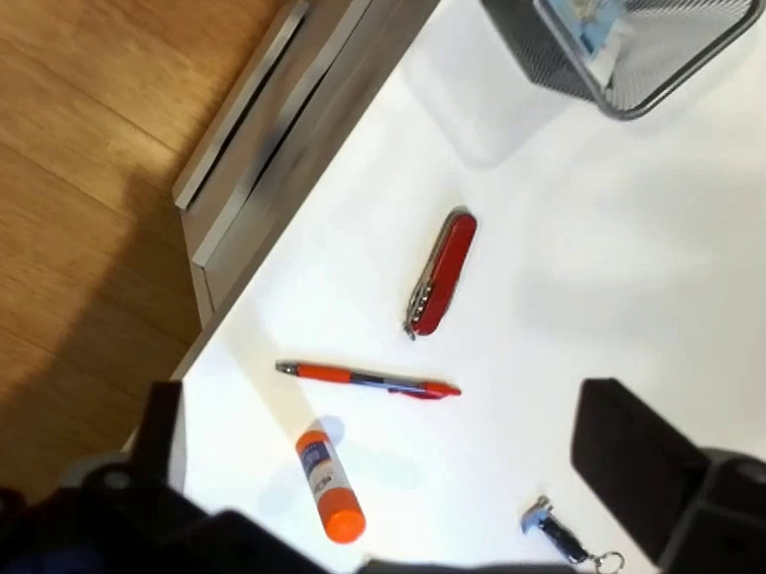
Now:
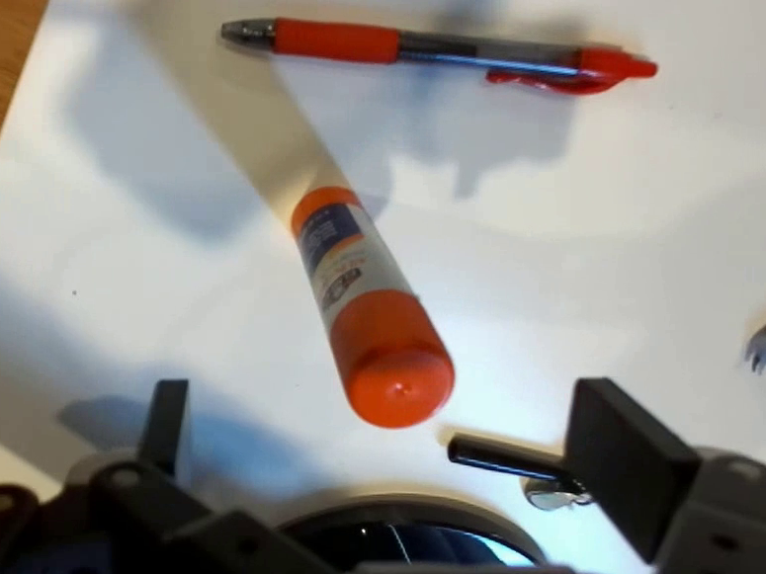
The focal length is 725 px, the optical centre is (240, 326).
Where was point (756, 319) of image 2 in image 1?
[523, 506]
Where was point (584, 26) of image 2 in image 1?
[429, 371]
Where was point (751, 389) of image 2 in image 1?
[523, 543]
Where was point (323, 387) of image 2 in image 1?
[303, 528]
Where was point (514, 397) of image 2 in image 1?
[402, 540]
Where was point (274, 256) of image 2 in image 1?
[286, 459]
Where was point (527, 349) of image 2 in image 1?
[408, 514]
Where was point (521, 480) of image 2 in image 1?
out of view
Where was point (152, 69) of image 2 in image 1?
[242, 376]
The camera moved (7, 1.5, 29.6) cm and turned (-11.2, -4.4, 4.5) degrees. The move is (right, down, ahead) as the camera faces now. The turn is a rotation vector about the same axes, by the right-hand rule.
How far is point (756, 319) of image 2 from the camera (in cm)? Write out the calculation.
Same point in image 1: (523, 506)
Lens distortion: small
Without the rotation = (523, 506) rotated by (11.2, 4.4, -4.5) degrees = (589, 339)
Parallax in x = 589 - 756 = -167 px
Pixels from centre = 589 - 240 = 349 px
Depth = (focal length * move right - pixels from centre * move ahead) / parallax = (725 * 7 - 349 * 29.6) / (-167) = (5075 - 10330.4) / (-167) = -5255.4 / (-167) = 31.5 cm
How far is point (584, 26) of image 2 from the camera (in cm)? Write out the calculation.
Same point in image 1: (429, 371)
Lens distortion: small
Without the rotation = (429, 371) rotated by (11.2, 4.4, -4.5) degrees = (489, 210)
Parallax in y = 210 - 26 = 184 px
Pixels from centre = 210 - 326 = -116 px
Depth = (focal length * move down - pixels from centre * move ahead) / parallax = (725 * 1.5 - (-116) * 29.6) / 184 = (1087.5 - (-3433.6)) / 184 = 4521.1 / 184 = 24.6 cm
